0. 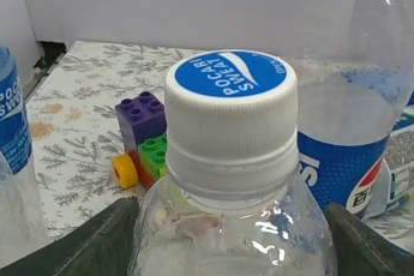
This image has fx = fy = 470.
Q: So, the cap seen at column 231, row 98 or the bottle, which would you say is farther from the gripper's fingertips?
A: the cap
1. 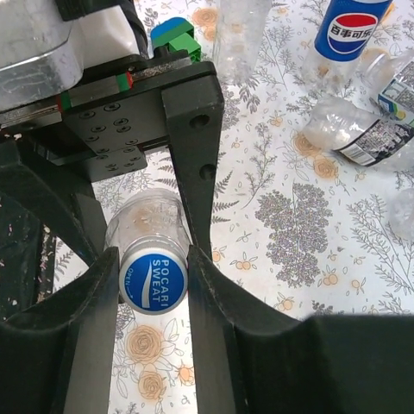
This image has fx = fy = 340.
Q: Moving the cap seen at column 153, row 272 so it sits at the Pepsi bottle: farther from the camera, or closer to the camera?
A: farther
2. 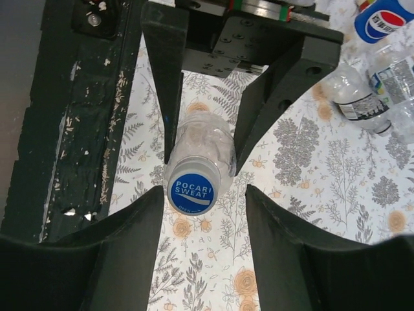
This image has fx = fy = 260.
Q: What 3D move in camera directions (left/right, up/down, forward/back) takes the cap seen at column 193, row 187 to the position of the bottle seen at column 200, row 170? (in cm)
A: right: 0.4 cm / up: 1.0 cm / forward: 0.1 cm
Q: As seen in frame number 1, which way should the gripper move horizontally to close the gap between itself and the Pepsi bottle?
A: right
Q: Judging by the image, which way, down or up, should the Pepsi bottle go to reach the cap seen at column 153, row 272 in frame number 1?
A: down
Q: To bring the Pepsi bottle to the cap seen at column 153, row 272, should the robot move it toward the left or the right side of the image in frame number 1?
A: left
